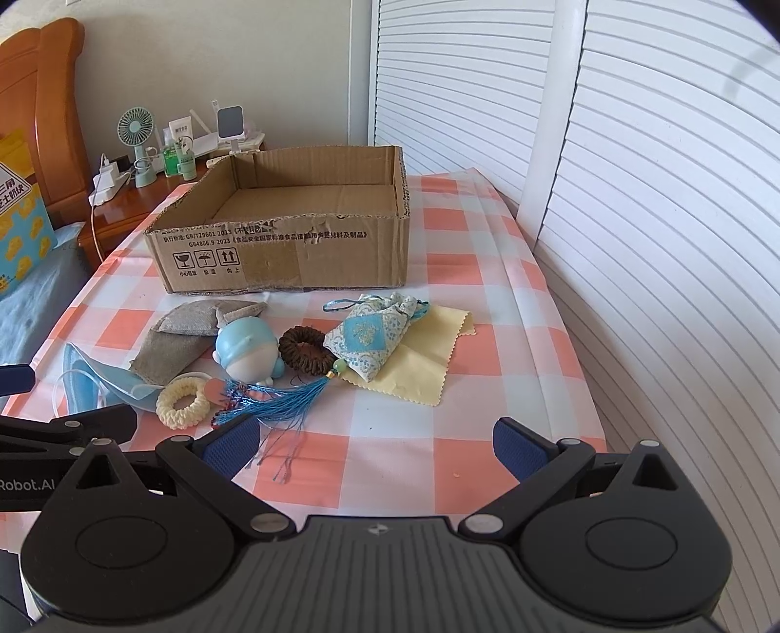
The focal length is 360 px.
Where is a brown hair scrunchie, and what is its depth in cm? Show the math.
Position in the image: (302, 350)
Opposite edges: (280, 339), (334, 361)
Apparent size = sqrt((334 - 280)**2 + (361 - 339)**2) = 58 px
True size ~ 4.6 cm
Depth = focal length * true size / apparent size = 360 * 4.6 / 58 = 28.6 cm
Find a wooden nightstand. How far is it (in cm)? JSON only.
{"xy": [131, 205], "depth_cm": 65.6}
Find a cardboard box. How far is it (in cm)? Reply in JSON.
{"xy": [247, 247], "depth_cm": 30.6}
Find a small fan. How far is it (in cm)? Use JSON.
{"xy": [136, 124], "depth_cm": 63.8}
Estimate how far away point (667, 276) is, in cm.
28.1
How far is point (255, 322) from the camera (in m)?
0.256
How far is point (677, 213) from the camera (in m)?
0.247
